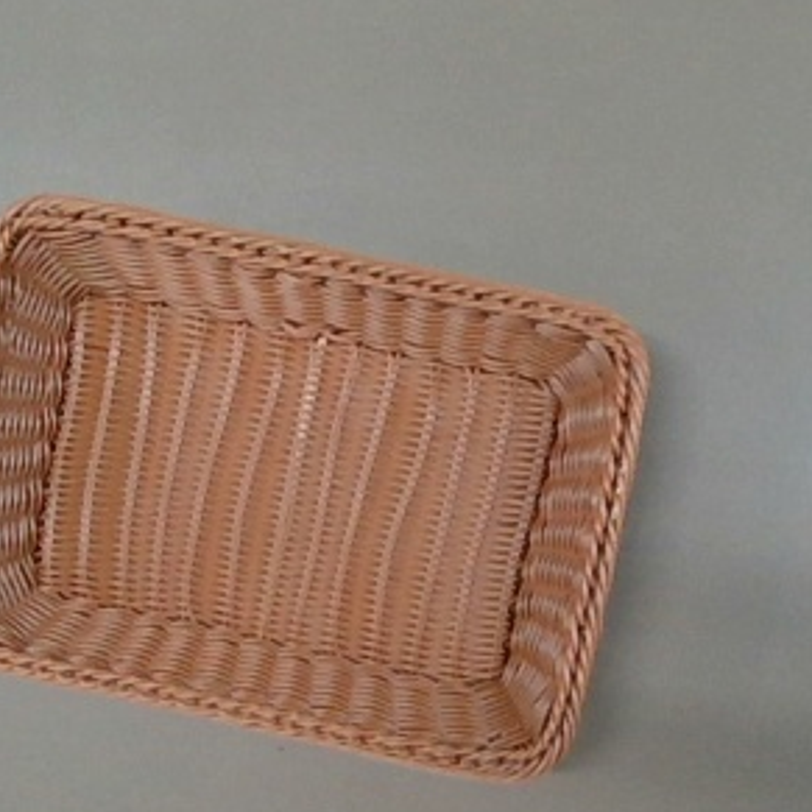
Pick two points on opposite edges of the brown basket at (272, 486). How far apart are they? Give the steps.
True span ≈ 24.2 cm
Edge pixels: (232, 717), (330, 253)
Apparent span = √((330 - 232)² + (717 - 253)²) = 474 px
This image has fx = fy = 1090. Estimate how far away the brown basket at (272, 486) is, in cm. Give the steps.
Distance from the camera = focal length × true span / apparent span = 1090 × 24.2 / 474 = 55.6 cm
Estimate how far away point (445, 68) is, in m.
0.592
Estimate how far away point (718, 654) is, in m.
0.606
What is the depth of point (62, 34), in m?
0.599
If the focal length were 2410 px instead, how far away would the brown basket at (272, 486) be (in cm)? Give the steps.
Distance from the camera = focal length × true span / apparent span = 2410 × 24.2 / 474 = 123.0 cm
